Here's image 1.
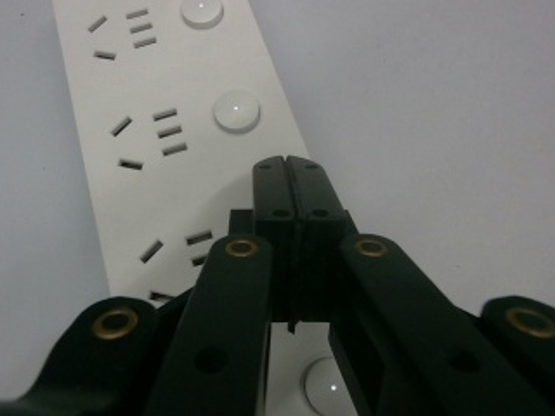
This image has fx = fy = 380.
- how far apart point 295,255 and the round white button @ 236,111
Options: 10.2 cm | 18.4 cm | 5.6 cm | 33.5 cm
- 5.6 cm
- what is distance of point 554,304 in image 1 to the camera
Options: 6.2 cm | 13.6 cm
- 13.6 cm
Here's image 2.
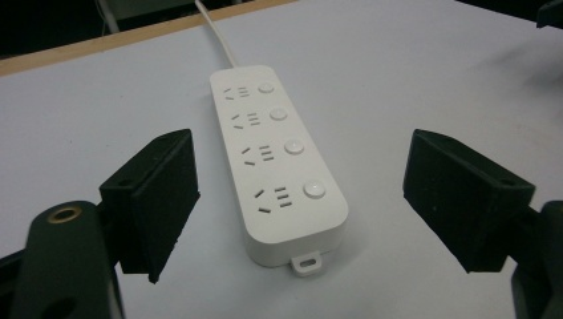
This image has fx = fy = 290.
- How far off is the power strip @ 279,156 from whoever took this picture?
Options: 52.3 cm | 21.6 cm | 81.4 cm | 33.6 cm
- 21.6 cm
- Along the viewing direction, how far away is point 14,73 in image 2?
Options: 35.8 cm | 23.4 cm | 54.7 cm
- 35.8 cm
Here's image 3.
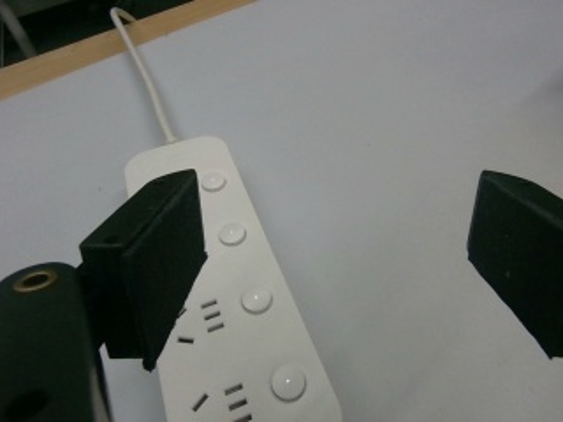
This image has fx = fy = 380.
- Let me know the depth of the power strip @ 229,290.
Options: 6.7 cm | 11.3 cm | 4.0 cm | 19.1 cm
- 19.1 cm
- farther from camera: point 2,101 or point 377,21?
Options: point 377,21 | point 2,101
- point 377,21
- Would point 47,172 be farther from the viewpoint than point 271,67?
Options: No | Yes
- No
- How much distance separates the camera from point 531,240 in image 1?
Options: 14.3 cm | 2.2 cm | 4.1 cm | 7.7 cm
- 14.3 cm
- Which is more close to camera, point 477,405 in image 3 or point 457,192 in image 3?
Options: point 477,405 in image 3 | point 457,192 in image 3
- point 477,405 in image 3
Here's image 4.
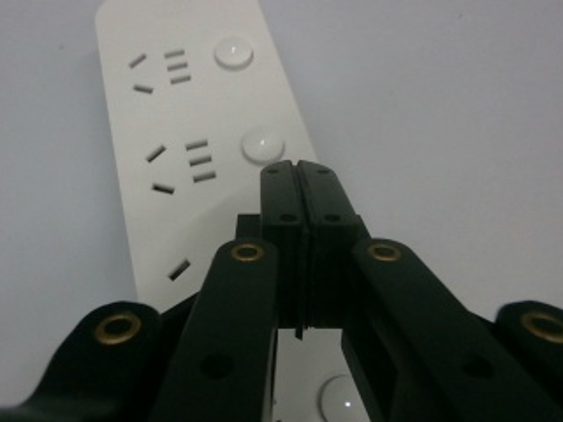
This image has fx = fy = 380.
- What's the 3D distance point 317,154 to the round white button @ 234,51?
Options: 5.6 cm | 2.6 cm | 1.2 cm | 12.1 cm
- 5.6 cm
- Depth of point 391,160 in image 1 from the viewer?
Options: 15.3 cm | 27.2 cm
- 15.3 cm
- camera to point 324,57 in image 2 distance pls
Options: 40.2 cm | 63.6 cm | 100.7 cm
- 40.2 cm
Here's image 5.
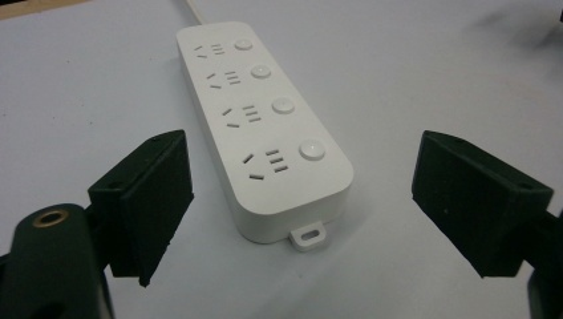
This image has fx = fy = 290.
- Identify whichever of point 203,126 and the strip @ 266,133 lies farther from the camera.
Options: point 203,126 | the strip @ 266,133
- point 203,126
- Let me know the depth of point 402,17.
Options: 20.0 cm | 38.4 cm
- 38.4 cm
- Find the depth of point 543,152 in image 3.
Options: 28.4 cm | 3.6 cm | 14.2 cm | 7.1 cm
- 28.4 cm
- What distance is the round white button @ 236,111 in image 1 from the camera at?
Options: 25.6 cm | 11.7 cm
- 11.7 cm
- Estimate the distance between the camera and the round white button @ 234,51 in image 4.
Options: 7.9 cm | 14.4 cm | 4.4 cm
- 14.4 cm
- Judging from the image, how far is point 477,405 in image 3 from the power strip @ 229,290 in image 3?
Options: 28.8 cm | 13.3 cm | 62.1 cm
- 13.3 cm
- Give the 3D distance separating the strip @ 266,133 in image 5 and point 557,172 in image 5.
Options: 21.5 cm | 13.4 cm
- 21.5 cm
